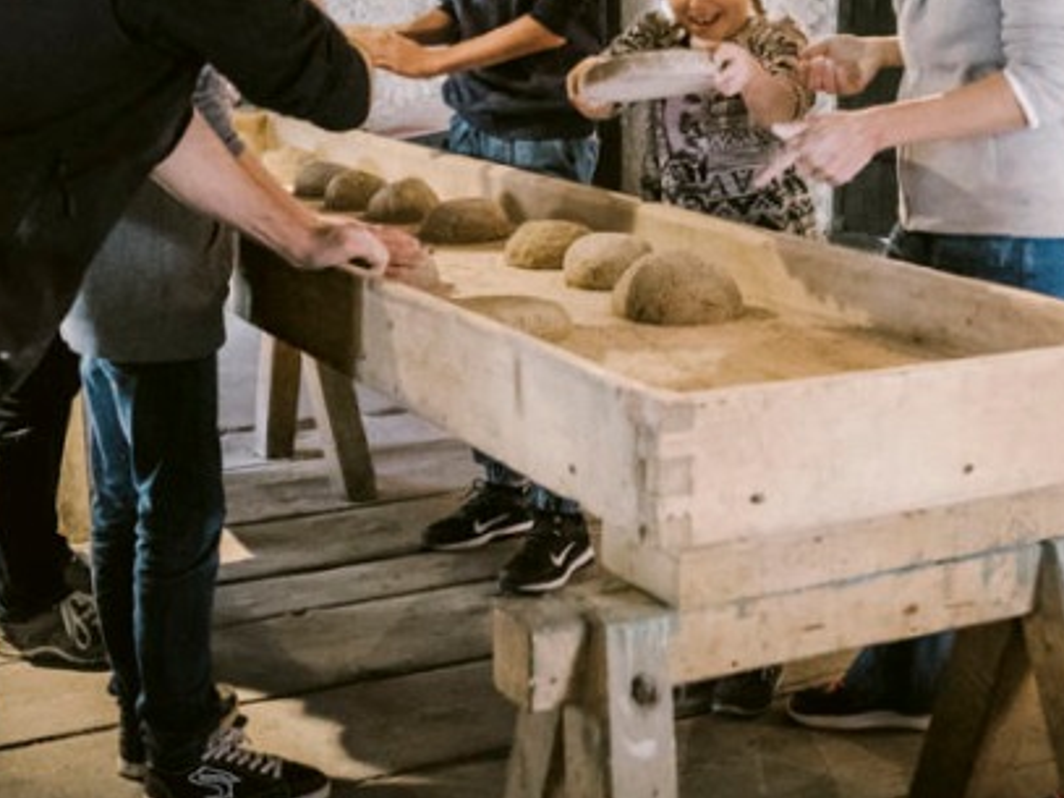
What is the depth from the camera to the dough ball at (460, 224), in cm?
328.5
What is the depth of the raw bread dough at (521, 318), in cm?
256.9
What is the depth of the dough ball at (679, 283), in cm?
258.8
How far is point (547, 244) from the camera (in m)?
3.057
